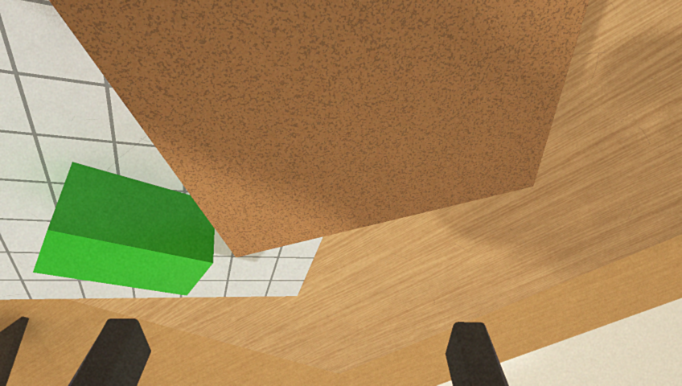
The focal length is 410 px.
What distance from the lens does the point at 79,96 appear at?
218mm

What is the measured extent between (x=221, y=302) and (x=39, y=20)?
293 mm

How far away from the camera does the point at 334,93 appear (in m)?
0.17

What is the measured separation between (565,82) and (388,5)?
179 millimetres

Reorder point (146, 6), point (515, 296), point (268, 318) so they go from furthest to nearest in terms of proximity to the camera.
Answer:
point (515, 296) → point (268, 318) → point (146, 6)

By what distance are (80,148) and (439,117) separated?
0.21m

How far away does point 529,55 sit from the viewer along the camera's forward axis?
0.560 ft

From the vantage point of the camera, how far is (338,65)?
159 mm

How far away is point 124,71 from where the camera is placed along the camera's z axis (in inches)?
5.77

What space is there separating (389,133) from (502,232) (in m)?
0.26

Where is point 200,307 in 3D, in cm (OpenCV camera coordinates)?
(-14.0, 11.5, 41.1)

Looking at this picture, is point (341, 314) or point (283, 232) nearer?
point (283, 232)

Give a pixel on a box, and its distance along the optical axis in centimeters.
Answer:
(334, 102), 17.2 centimeters

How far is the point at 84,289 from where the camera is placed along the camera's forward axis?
1.153 feet

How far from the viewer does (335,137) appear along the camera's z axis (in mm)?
187

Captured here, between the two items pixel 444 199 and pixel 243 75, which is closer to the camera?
pixel 243 75

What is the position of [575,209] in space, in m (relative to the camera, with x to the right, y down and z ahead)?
(0.222, 0.016, 0.389)

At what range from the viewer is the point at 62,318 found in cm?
216.2

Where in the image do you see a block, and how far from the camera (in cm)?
(126, 234), 24.1 cm
